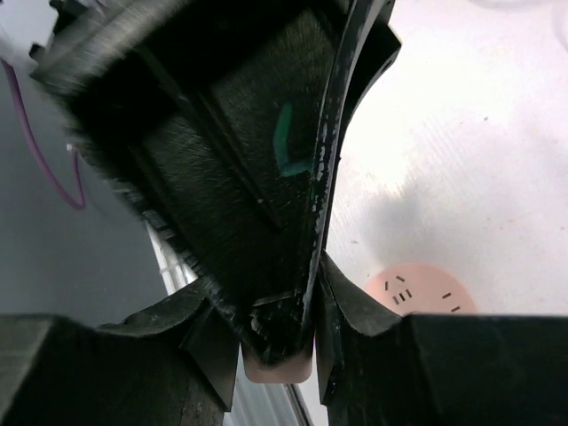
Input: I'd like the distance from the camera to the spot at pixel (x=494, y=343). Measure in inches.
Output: around 1.3in
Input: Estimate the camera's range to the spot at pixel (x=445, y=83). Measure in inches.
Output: around 14.3in
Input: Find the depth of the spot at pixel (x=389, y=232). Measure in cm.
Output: around 34.7cm
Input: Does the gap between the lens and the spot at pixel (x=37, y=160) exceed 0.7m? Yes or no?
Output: no
